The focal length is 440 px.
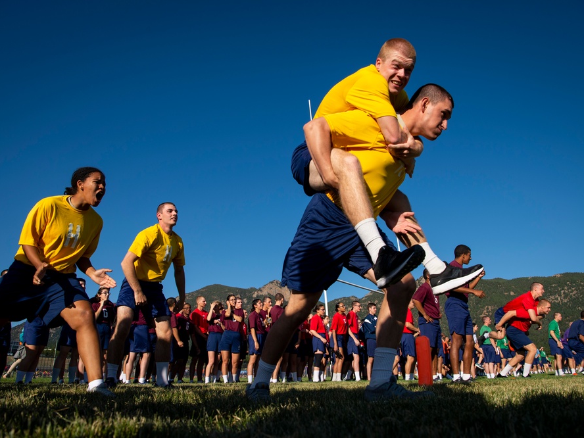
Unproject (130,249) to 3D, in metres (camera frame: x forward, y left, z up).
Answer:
(6.53, 2.39, -0.45)

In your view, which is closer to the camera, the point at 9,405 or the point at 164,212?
the point at 9,405

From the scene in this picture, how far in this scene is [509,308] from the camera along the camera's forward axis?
11.0 meters

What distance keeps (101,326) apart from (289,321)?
30.4ft

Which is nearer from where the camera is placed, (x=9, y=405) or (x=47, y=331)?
(x=9, y=405)

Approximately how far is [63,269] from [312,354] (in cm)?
1293

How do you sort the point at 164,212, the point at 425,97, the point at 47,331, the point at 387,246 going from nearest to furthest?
the point at 387,246 < the point at 425,97 < the point at 164,212 < the point at 47,331

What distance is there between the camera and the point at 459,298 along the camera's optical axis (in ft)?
27.8

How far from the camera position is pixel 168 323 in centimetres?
678

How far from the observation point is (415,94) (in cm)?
383

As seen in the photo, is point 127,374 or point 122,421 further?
point 127,374

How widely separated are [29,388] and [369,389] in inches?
187

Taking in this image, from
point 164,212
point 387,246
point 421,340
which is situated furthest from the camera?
point 164,212

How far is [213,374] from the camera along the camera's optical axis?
43.3 feet

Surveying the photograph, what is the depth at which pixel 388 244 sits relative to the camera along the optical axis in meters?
3.33

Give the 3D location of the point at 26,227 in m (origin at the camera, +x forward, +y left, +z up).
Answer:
(4.39, 2.64, -0.09)

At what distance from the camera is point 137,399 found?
3.38 meters

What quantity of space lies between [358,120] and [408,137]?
0.40m

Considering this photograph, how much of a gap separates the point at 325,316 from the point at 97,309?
10999 millimetres

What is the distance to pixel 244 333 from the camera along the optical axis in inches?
530

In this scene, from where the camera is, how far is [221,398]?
11.3 ft

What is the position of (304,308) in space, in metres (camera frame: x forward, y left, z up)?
(3.72, -0.11, -0.76)

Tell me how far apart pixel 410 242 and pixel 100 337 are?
10.4 meters
